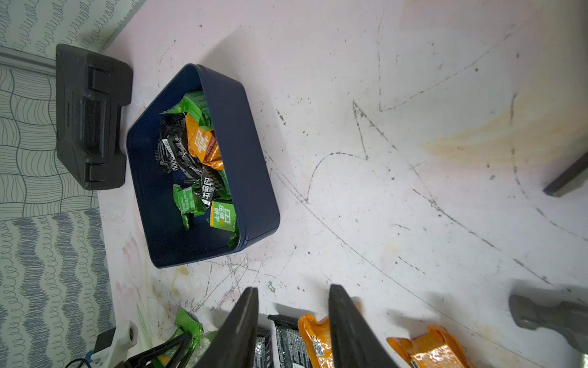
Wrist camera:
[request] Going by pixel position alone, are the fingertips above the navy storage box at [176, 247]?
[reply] No.
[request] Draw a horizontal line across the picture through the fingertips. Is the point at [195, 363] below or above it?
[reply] The point at [195, 363] appears below the fingertips in the picture.
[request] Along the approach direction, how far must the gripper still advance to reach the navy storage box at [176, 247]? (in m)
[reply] The along-axis distance from the fingertips to the navy storage box at [176, 247] works out to 0.168 m.
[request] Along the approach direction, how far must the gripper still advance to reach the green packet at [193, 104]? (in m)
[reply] The along-axis distance from the fingertips to the green packet at [193, 104] works out to 0.165 m.
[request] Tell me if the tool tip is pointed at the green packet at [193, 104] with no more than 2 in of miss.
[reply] No.
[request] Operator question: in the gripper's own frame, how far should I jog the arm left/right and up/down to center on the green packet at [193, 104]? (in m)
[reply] To line the gripper up with the green packet at [193, 104] in its own frame, it should move 0.105 m to the left and 0.058 m up.
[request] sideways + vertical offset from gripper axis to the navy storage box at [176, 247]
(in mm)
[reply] In the gripper frame, pointing the fingers straight at the navy storage box at [176, 247] calls for a shift of 171 mm to the left and 131 mm down.
